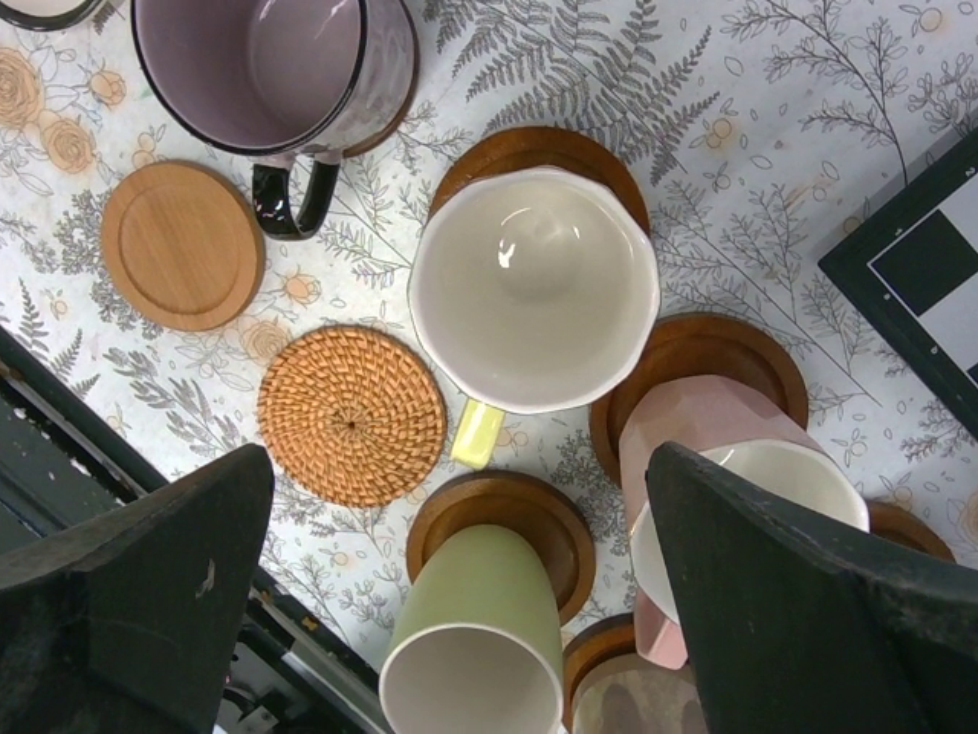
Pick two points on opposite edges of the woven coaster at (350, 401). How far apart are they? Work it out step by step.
Physical span ≈ 10.6 cm
Opposite edges: (285, 348), (419, 482)
Span in the image = √((419 - 285)² + (482 - 348)²) = 190 px
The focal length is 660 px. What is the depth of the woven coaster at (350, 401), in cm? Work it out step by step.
Distance = focal length · physical span / span in the image = 660 · 10.6 / 190 = 36.8 cm
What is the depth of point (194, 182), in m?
0.340
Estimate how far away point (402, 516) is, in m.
0.391
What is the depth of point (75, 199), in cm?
35.7
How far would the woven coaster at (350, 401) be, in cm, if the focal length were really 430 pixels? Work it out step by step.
Distance = focal length · physical span / span in the image = 430 · 10.6 / 190 = 24.0 cm
